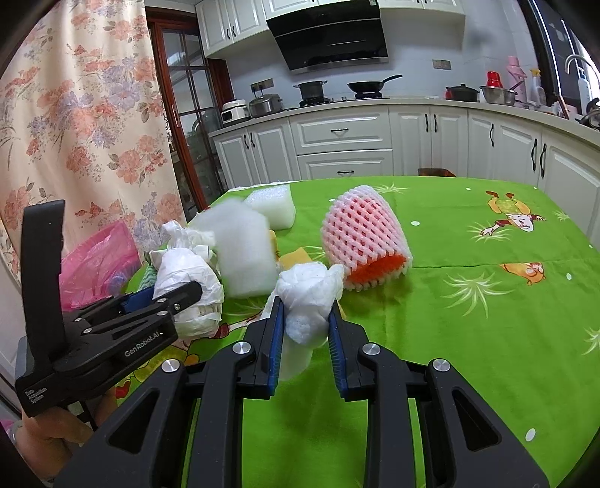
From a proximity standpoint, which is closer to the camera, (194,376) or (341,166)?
(194,376)

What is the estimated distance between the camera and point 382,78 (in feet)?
5.04

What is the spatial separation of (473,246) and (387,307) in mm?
145

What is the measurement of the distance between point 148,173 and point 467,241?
84.6cm

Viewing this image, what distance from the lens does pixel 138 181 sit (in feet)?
1.91

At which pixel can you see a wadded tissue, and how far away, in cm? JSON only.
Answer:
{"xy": [308, 297], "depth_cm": 10.3}

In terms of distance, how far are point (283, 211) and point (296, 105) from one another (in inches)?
81.53

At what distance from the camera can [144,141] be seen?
1.903ft

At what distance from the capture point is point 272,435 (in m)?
0.12

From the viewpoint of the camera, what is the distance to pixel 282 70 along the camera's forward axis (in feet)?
5.75

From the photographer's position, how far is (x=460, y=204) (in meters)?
0.31

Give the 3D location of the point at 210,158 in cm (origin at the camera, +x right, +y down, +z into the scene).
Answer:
(-90.2, -88.9, 205.2)

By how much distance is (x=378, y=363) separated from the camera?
6.8 cm

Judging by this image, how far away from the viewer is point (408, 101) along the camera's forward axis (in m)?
1.20

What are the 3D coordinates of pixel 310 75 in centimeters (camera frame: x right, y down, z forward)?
(8.5, -159.9, 171.2)

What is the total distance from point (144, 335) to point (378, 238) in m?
0.19

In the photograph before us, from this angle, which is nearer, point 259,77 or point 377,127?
point 377,127

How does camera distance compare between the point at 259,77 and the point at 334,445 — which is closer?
the point at 334,445
